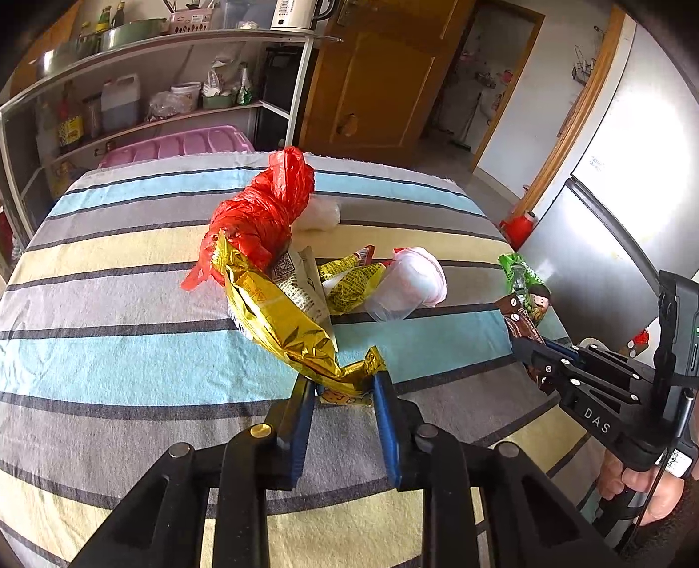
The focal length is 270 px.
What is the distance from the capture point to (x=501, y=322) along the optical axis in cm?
21.4

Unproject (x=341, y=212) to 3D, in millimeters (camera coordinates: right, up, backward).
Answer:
(-8, 69, -257)

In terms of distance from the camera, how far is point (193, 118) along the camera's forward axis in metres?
0.821

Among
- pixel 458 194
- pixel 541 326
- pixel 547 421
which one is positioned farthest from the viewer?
pixel 458 194

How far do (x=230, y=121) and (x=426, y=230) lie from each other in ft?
3.673

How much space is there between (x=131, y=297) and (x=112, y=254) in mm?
57

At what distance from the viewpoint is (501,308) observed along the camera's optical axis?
19.1 cm

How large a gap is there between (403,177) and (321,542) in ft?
1.282

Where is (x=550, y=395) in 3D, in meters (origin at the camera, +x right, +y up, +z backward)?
(0.174, -0.091, -0.173)

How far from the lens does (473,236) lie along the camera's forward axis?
0.301m

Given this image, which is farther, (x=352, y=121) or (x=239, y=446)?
(x=352, y=121)

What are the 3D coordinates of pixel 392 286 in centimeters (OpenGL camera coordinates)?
(2.9, -0.1, -18.1)

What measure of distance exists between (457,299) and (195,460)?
0.698ft

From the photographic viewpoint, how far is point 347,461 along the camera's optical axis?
0.115m

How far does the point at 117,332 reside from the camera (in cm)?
12.2

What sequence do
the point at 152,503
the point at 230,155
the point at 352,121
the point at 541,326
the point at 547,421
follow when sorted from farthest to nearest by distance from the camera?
the point at 352,121
the point at 230,155
the point at 541,326
the point at 547,421
the point at 152,503

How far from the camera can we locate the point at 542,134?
5.308 feet

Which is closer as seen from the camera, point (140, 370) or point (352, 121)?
point (140, 370)

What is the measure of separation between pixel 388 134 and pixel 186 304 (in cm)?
146.2

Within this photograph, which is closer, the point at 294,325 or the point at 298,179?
the point at 294,325

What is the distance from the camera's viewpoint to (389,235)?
0.251 meters

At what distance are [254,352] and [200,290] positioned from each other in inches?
2.31

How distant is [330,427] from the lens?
4.95 inches
